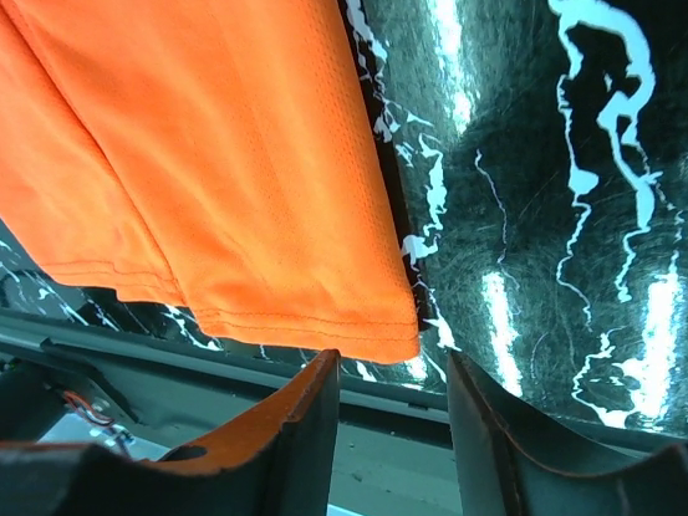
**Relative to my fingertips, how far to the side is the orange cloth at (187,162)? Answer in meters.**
Maybe 0.070 meters left.

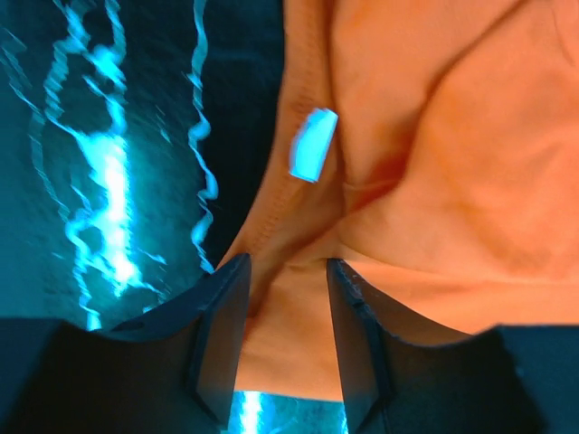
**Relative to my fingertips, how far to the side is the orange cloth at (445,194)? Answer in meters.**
Maybe 0.062 meters right.

